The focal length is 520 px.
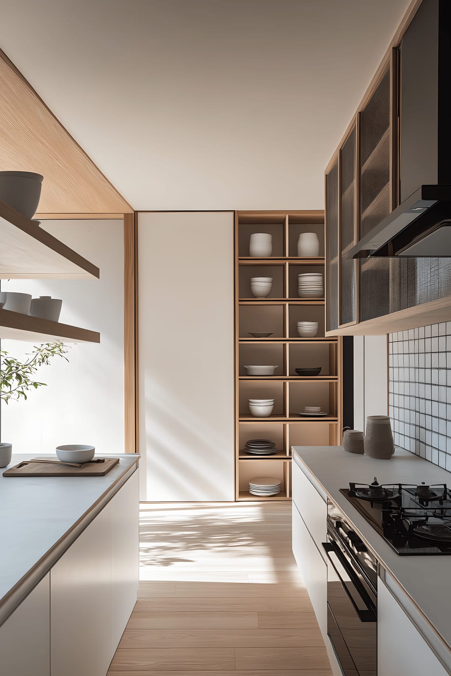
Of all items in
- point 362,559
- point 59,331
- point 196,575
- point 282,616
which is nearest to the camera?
point 362,559

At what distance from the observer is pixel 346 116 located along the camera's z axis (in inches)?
107

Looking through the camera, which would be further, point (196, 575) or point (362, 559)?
point (196, 575)

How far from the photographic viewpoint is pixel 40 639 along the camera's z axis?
49.9 inches

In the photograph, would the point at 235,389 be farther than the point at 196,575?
Yes

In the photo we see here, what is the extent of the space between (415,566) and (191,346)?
11.2 ft

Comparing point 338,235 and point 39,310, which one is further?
point 338,235

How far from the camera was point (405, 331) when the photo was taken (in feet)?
9.66

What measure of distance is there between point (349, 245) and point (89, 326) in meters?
2.65

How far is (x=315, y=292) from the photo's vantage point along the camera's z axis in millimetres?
4597

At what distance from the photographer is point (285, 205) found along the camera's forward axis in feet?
14.6

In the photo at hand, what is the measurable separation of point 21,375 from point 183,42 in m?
1.75

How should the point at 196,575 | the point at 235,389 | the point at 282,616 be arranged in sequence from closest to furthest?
1. the point at 282,616
2. the point at 196,575
3. the point at 235,389

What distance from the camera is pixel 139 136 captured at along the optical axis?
295 centimetres

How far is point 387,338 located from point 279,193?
1521 millimetres

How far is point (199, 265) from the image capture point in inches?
179

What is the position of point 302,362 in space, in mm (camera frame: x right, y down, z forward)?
(730, 234, 4970)

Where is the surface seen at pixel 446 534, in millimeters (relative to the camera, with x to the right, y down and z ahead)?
(618, 550, 1467)

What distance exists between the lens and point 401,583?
3.89 feet

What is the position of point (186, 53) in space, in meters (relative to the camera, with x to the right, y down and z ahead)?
(-0.16, -1.17, 2.14)

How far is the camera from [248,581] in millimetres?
3022

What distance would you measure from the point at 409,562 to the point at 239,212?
3708mm

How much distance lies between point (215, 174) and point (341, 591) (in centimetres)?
277
